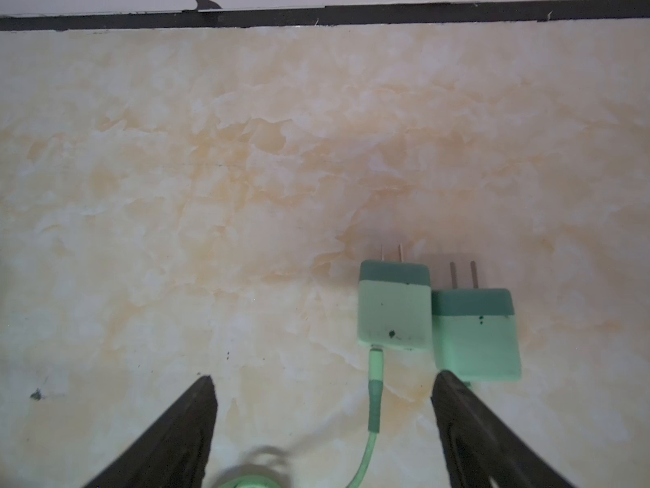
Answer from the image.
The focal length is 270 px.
**For this image, is the spot at pixel (89, 197) less than 0.38 m away from the camera?**
Yes

**Straight-line distance, the spot at pixel (291, 289) to the spot at pixel (600, 457)? (Unit: metres) Roughly is fine.**
0.20 m

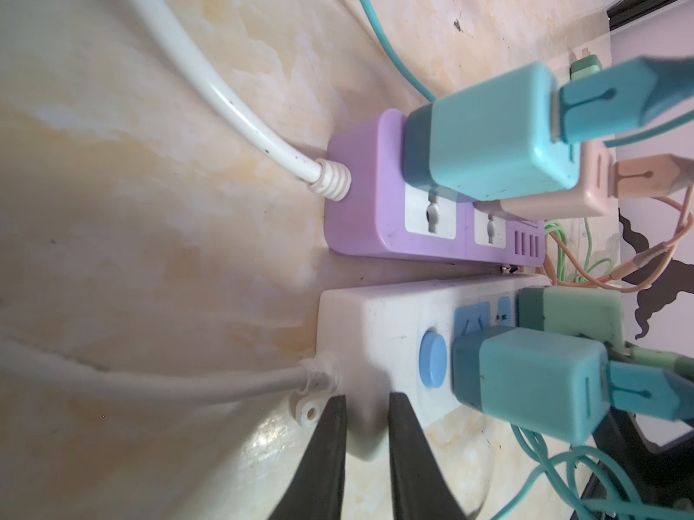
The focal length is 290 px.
**For this image, is the spot at pixel (114, 364) less than 0.2 m away from the camera?**
Yes

**Straight-line distance, the spot at pixel (255, 179) to the spot at pixel (139, 43)? (Unit: metres) Roughly is fine.**
0.04 m

